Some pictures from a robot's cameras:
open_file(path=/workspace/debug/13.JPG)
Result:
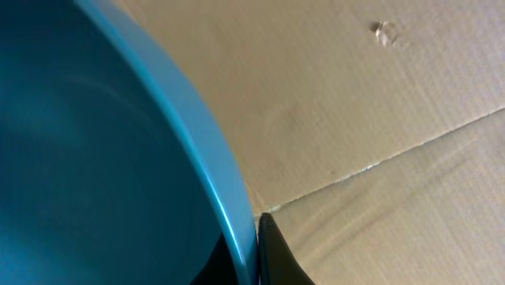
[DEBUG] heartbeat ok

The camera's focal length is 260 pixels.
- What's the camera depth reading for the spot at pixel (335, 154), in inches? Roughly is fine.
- 10 in
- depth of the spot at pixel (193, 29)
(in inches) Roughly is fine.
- 10 in
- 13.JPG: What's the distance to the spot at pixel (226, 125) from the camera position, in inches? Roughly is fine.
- 11 in
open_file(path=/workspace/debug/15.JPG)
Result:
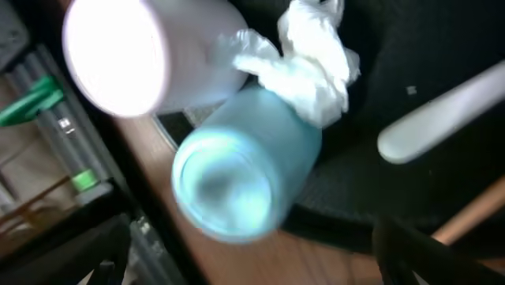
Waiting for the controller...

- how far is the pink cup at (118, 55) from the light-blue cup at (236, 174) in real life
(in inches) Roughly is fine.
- 3 in
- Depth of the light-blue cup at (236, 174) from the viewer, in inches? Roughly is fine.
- 4 in
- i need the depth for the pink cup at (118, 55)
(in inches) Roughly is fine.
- 4 in
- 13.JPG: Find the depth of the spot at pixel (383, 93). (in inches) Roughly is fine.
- 9 in
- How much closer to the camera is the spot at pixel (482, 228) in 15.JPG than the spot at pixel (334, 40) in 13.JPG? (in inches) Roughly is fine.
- 3 in
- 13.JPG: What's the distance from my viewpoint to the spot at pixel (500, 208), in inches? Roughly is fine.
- 9 in
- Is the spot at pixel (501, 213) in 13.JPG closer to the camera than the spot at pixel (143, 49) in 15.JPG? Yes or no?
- no
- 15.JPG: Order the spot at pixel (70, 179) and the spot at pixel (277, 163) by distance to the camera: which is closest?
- the spot at pixel (277, 163)
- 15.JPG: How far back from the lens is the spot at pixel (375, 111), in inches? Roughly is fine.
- 6 in
